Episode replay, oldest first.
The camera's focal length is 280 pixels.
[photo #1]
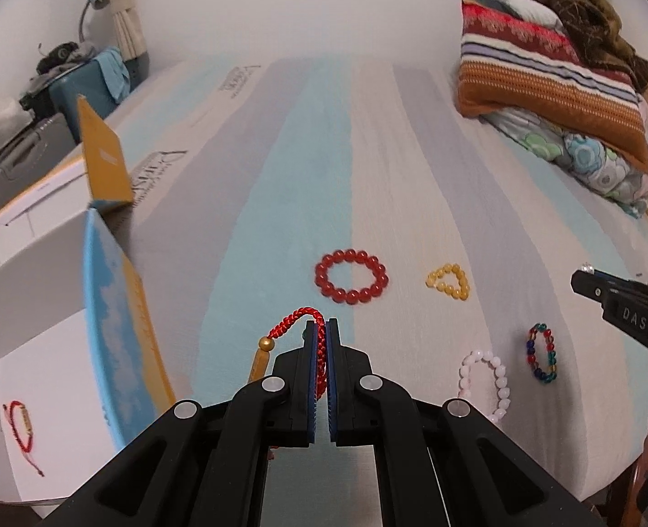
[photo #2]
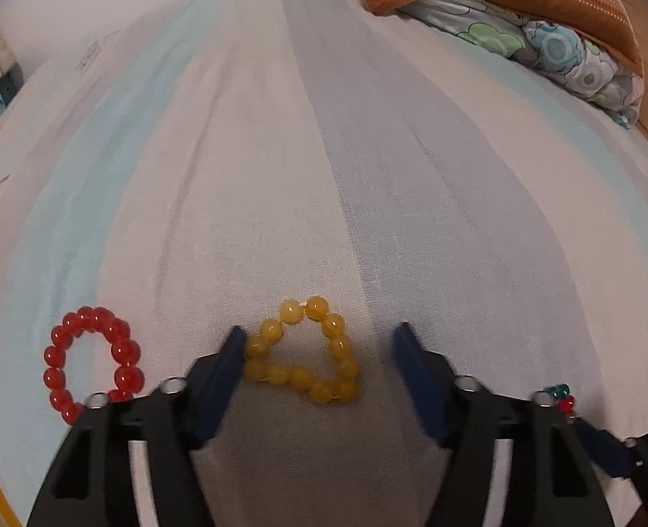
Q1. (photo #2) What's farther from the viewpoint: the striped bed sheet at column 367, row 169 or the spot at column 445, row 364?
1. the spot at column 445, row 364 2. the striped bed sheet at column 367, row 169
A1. 2. the striped bed sheet at column 367, row 169

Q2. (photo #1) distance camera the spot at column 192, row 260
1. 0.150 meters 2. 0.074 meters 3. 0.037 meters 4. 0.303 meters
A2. 4. 0.303 meters

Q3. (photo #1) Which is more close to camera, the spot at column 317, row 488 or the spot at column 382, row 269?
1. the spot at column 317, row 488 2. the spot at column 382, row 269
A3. 1. the spot at column 317, row 488

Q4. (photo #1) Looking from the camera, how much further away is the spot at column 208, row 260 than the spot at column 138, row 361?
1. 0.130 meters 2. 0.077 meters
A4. 1. 0.130 meters

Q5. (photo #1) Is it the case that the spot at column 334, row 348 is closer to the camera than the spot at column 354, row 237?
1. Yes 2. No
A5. 1. Yes

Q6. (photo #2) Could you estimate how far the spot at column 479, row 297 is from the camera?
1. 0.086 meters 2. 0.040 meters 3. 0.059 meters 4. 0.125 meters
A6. 4. 0.125 meters

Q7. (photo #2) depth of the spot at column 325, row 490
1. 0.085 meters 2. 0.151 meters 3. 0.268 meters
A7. 1. 0.085 meters

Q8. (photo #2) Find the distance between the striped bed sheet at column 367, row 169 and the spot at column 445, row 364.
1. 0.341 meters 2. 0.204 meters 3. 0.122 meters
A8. 3. 0.122 meters

